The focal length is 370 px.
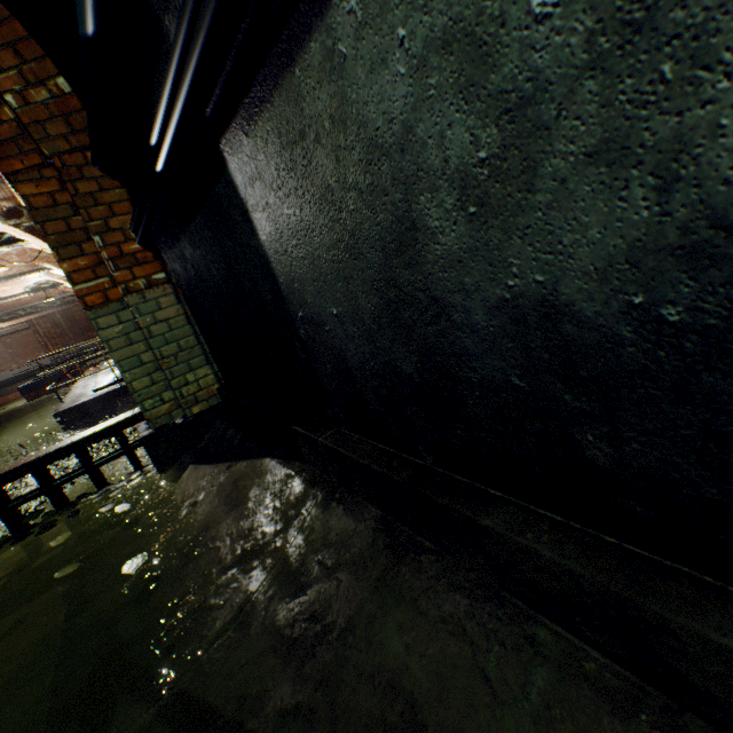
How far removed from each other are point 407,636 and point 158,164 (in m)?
2.01

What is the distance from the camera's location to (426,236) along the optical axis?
0.80m

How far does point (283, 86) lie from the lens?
95cm

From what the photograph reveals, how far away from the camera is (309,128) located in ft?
3.10

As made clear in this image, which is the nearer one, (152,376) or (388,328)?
(388,328)

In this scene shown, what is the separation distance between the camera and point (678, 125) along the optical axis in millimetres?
434

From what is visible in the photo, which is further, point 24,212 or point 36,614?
point 24,212

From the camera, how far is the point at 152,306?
2.99 m

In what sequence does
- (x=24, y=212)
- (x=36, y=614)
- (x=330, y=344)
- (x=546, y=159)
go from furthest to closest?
(x=24, y=212)
(x=36, y=614)
(x=330, y=344)
(x=546, y=159)

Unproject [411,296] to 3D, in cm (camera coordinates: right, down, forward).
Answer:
(11, -18, 92)

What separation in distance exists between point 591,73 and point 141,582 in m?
2.69

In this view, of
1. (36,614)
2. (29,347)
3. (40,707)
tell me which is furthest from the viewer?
(29,347)

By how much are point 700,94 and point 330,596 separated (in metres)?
1.52

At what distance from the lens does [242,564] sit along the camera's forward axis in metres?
1.73

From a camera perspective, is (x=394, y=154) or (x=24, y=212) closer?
(x=394, y=154)

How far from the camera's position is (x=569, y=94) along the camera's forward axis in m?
0.50

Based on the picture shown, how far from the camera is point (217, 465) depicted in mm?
2668

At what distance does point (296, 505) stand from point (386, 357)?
1.00 m

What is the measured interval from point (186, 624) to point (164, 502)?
4.39ft

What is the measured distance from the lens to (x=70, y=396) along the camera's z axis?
10.9 meters

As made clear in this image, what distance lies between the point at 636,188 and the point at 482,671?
3.42 feet

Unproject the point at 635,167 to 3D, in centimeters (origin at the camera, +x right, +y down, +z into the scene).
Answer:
(35, -26, 48)

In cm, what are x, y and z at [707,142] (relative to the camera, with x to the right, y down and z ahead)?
(39, -26, 42)
